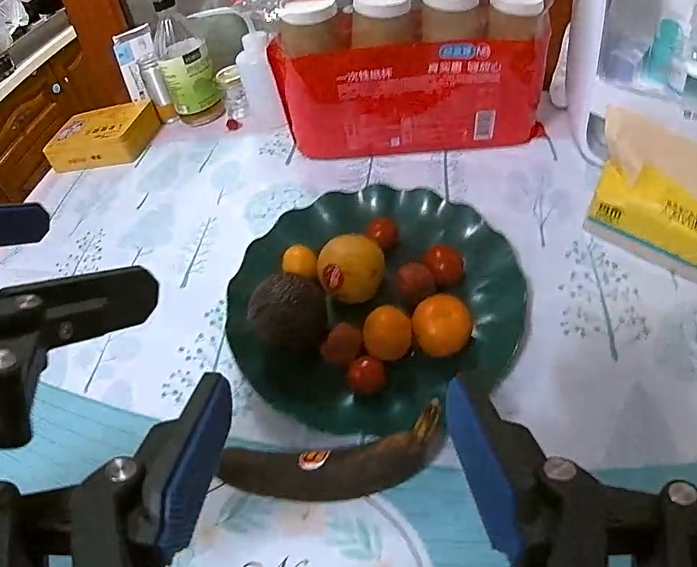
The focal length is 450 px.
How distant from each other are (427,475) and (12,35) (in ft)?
6.151

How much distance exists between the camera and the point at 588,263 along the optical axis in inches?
14.40

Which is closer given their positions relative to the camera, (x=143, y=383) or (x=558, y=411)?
(x=558, y=411)

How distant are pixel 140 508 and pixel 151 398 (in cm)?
30.1

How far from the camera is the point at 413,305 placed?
358 mm

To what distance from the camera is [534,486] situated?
0.251ft

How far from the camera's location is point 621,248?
14.53 inches

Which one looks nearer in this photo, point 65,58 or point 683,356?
point 683,356

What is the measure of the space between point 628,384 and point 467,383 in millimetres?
263

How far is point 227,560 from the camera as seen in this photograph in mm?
256

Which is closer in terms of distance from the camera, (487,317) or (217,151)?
(487,317)

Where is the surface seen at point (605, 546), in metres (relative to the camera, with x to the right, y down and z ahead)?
(0.044, 0.045, 0.057)

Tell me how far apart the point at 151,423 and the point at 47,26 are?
67.66 inches

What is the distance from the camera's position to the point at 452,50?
371mm

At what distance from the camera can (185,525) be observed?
0.078m

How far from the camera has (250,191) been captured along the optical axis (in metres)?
0.486

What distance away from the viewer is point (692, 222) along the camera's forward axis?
308mm

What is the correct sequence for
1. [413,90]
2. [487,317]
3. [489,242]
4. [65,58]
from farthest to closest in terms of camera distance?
1. [65,58]
2. [413,90]
3. [489,242]
4. [487,317]

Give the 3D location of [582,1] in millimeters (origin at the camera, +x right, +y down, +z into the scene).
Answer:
(235, -276, 334)

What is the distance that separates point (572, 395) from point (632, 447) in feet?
0.209

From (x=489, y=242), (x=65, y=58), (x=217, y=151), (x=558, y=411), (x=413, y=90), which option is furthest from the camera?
(x=65, y=58)

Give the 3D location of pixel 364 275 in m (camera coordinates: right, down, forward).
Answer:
(0.012, -0.006, 0.338)

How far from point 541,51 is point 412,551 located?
44.5cm
